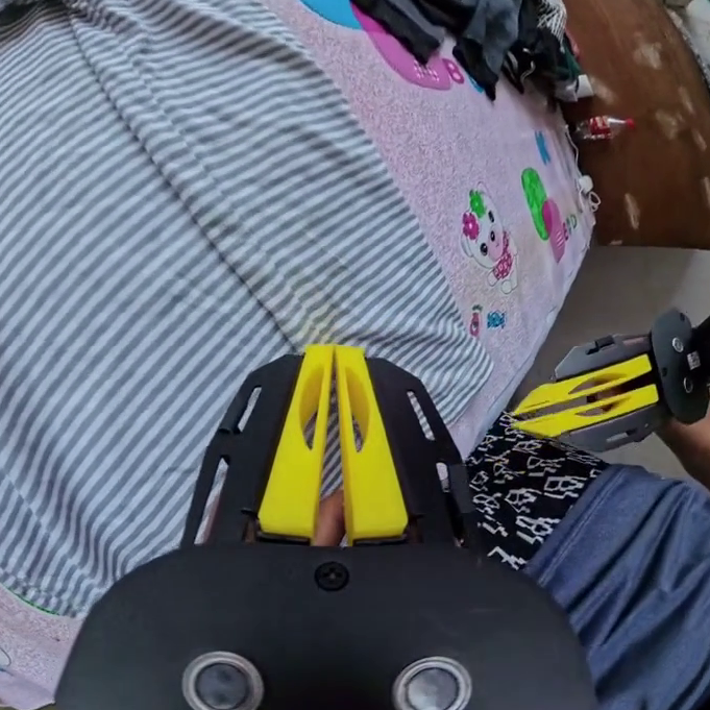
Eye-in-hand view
### Need to know how much deeper the spot at pixel (236, 276) is than the spot at pixel (184, 228). A rough figure will do.
1 inch

### If you stretched a string from the spot at pixel (383, 104) straight to the spot at pixel (435, 364), how long would it be? A rough figure will do.
9 inches

### In this image, is the spot at pixel (497, 401) over 33 inches away from the camera? Reply YES or NO.
NO

